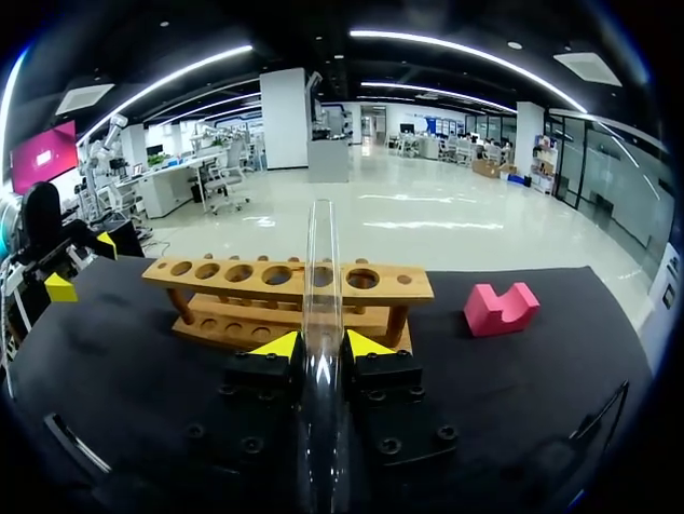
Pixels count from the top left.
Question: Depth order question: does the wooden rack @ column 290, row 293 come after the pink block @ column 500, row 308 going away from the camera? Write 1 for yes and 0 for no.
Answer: 0

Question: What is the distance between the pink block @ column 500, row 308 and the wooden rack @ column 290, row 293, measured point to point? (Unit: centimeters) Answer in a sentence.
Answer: As the crow flies, the pink block @ column 500, row 308 to the wooden rack @ column 290, row 293 is 19.3 cm.

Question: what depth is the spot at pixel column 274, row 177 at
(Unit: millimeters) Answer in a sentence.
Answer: Seen from the camera, the spot at pixel column 274, row 177 lies at a depth of 4251 mm.

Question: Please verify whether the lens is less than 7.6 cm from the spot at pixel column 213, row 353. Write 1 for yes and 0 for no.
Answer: 0

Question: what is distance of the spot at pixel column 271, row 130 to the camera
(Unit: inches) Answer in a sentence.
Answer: Relative to the camera, the spot at pixel column 271, row 130 sits at a depth of 166.3 in.

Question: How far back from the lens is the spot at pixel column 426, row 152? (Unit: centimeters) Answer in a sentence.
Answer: The spot at pixel column 426, row 152 lies at roughly 557.3 cm from the camera.

